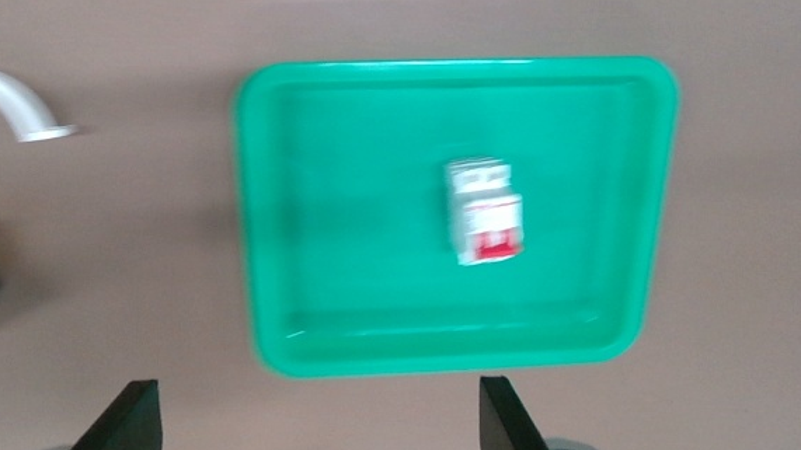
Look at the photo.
What's the lateral misalignment of the green tray at pixel (362, 292) relative to the jaws?
right 20 millimetres
How far is the green tray at pixel (362, 292) beyond where the jaws currently end, along the gripper axis?
Options: 179 millimetres | 301 millimetres
301 millimetres
